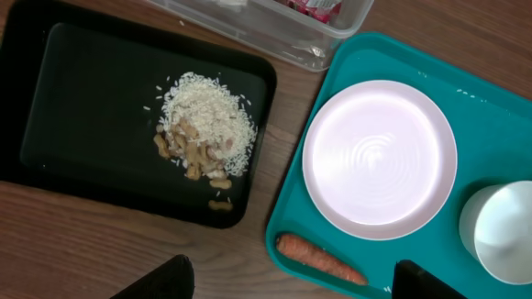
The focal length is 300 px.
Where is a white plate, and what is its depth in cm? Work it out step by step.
Location: (380, 161)
Opposite edges: (379, 81), (379, 239)
Size in pixels = 239 - 81 = 158 px
Actual size ~ 18.7 cm
Depth = focal length * actual size / size in pixels = 300 * 18.7 / 158 = 35.5 cm
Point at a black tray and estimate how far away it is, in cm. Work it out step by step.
Location: (86, 60)
Opposite edges: (108, 202), (147, 27)
Size in pixels = sqrt((147 - 108)**2 + (202 - 27)**2) = 179 px
Actual size ~ 19.9 cm
Depth = focal length * actual size / size in pixels = 300 * 19.9 / 179 = 33.4 cm
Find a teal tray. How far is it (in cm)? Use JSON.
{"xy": [520, 143], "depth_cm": 38.7}
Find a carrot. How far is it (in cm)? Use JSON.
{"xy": [294, 247], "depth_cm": 33.5}
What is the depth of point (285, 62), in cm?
35.5
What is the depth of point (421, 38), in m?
0.371
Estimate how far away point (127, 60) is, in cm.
33.8
